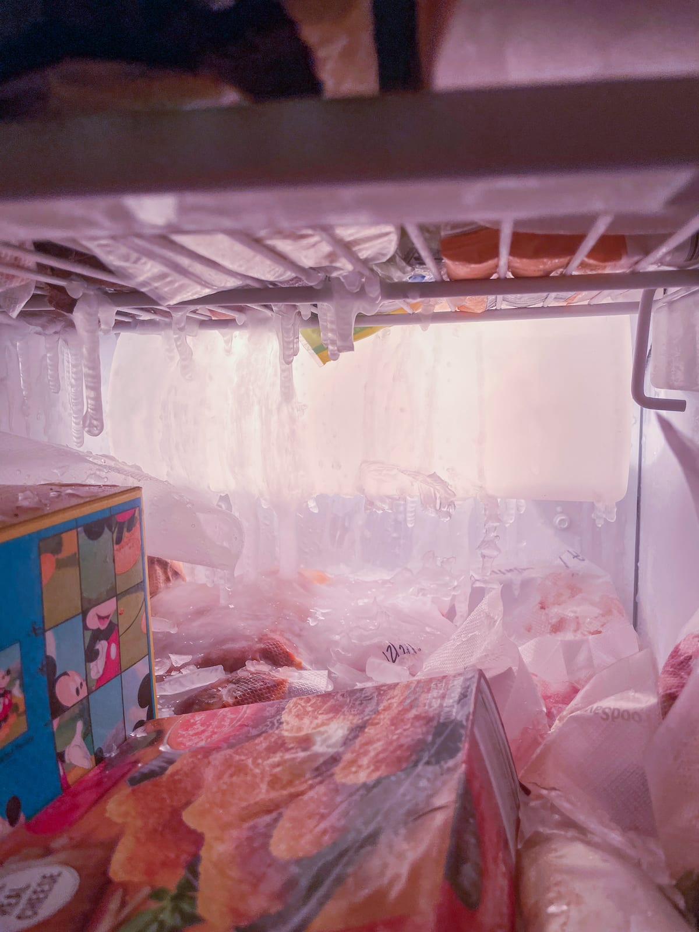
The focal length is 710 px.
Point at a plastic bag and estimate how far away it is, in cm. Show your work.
Pixel: (606, 744)
Edge pixels: (591, 805), (634, 655)
Size in the image = sqrt((634 - 591)**2 + (805 - 655)**2) = 156 px
Actual size ~ 7.7 cm
Distance from the camera = focal length * actual size / size in the image = 710 * 7.7 / 156 = 35.0 cm
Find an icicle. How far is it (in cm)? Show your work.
Pixel: (89, 354)
Edge pixels: (82, 283), (97, 436)
Size in the image = sqrt((97 - 82)**2 + (436 - 283)**2) = 154 px
Actual size ~ 9.3 cm
Distance from the camera = focal length * actual size / size in the image = 710 * 9.3 / 154 = 42.9 cm
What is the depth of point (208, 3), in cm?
26.3
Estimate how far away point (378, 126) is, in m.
0.202
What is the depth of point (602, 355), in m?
0.648
